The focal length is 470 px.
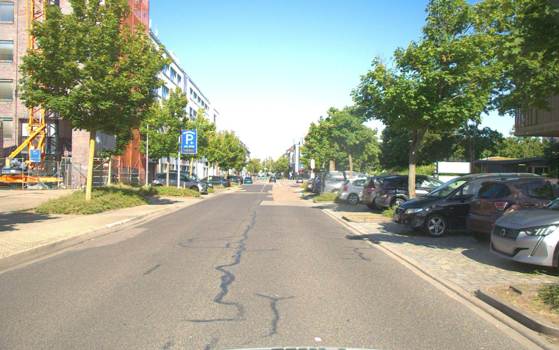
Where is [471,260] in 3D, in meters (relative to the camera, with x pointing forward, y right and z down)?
(8.71, 3.47, 1.56)

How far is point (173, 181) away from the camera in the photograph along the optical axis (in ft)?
120

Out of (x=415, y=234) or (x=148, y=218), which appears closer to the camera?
(x=415, y=234)

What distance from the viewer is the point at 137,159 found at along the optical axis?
50.1 m

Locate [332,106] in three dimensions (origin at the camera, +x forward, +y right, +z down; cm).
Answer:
(3990, 414, -529)

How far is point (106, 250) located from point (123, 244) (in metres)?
0.88

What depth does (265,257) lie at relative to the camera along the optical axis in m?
8.86

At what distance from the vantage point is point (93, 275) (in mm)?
7135

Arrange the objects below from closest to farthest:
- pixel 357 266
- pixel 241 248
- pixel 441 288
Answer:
1. pixel 441 288
2. pixel 357 266
3. pixel 241 248

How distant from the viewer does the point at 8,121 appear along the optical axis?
40.1 metres

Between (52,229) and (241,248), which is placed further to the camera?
(52,229)

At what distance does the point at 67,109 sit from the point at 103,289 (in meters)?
12.0

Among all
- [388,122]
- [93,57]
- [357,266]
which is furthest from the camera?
[388,122]

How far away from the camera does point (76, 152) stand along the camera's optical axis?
4028 cm

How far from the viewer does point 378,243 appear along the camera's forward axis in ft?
37.2

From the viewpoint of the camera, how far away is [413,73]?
16.4m

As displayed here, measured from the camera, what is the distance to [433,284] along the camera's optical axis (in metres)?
6.87

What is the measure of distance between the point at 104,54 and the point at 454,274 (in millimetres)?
14378

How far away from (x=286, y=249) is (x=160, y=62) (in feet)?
36.4

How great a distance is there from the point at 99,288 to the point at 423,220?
858 cm

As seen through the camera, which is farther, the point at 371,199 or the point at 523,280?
the point at 371,199

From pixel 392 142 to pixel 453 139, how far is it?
51.2 feet

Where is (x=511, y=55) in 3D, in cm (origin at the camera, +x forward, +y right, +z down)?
(680, 329, -160)
